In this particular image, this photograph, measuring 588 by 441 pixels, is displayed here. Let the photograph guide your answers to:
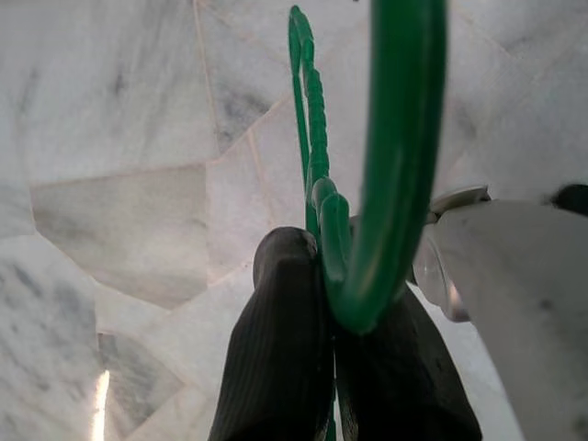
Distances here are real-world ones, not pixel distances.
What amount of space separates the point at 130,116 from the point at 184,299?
0.345m

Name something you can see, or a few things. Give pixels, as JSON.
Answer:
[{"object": "green hanger", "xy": [397, 164]}]

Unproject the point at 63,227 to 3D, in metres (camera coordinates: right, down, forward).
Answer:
(-0.447, 0.014, 0.705)

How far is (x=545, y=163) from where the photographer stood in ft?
1.862

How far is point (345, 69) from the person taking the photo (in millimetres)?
570

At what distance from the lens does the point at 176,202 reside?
2.172ft

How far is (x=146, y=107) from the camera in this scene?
626 millimetres

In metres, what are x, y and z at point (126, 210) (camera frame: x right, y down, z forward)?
(-0.315, -0.017, 0.682)

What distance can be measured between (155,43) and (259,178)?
0.920 feet

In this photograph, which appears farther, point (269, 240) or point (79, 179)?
point (79, 179)

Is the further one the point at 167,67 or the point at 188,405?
the point at 188,405

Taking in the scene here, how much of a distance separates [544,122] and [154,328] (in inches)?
30.08

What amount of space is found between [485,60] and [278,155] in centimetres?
34.3

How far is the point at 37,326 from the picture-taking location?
2.524 ft

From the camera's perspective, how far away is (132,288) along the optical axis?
2.341ft

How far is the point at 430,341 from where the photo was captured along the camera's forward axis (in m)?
0.063

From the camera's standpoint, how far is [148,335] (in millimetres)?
733

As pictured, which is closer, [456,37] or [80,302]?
[456,37]
